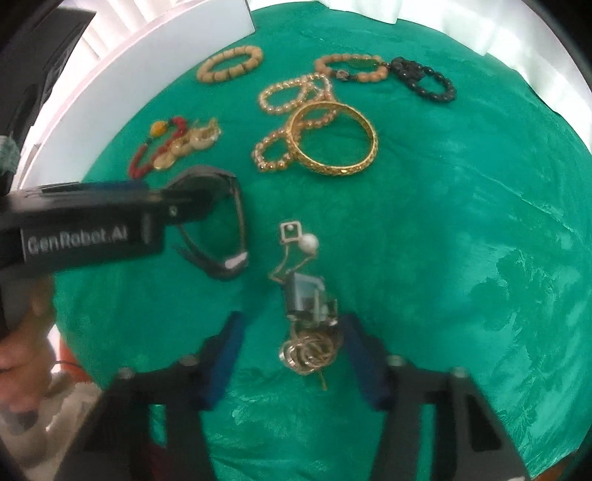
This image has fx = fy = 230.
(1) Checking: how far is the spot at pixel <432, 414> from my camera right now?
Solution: 94mm
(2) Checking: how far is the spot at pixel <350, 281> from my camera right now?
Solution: 125mm
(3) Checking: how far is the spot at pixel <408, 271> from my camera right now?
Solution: 121mm
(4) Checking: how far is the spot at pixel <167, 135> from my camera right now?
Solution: 186mm
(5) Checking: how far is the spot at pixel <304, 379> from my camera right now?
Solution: 115mm
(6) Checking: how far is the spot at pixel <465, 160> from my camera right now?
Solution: 130mm
